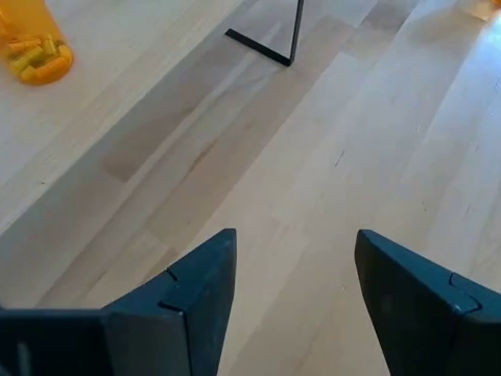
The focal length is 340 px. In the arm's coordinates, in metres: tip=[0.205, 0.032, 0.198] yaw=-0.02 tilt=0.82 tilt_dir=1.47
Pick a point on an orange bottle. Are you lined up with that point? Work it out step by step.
Orange bottle: at (13, 25)
Going straight down, the gripper lands at: (255, 321)
Offset right in the image ≈ -0.150 m
Offset up in the image ≈ 0.137 m
Image right, in the arm's axes = (cos(yaw), sin(yaw)) = (cos(-0.02), sin(-0.02)) = (1.000, -0.020)
Image up, in the arm's axes = (-sin(yaw), cos(yaw)) = (0.020, 1.000)
Move = offset right × image right + offset up × image up = -0.150 × (1.000, -0.020) + 0.137 × (0.020, 1.000) = (-0.147, 0.140) m
Target = tip + move = (0.205, 0.032) + (-0.147, 0.140) = (0.058, 0.172) m
Distance to move = √((-0.147)² + 0.140²) = 0.203 m
Lined up (within 0.02 m)? 0.203 ≥ 0.02, so no
